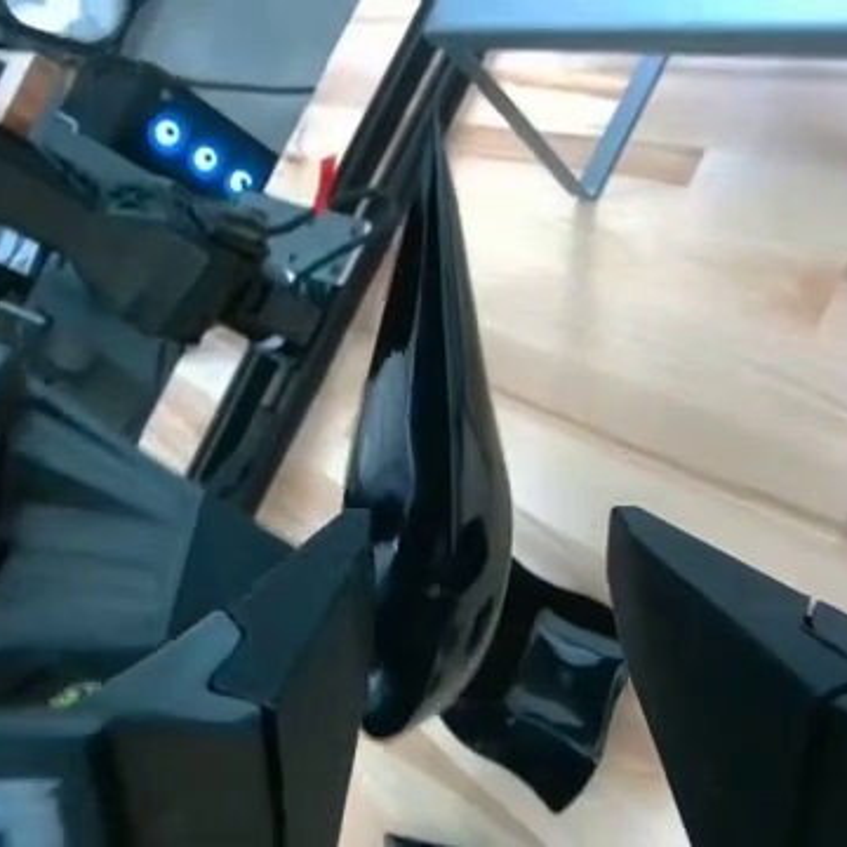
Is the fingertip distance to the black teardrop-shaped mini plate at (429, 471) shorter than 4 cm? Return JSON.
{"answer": true}
